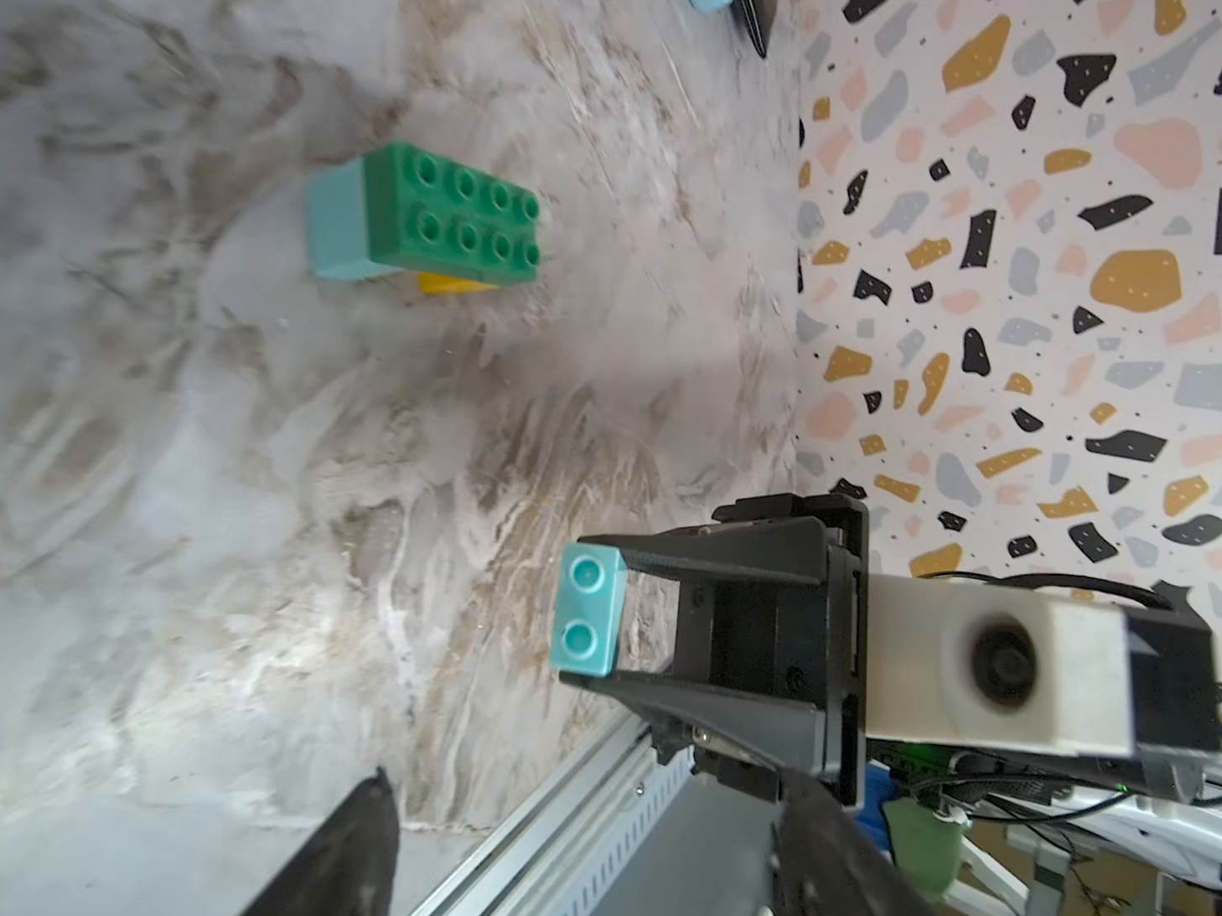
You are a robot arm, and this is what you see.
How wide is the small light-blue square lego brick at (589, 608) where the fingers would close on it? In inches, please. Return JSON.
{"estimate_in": 0.7}
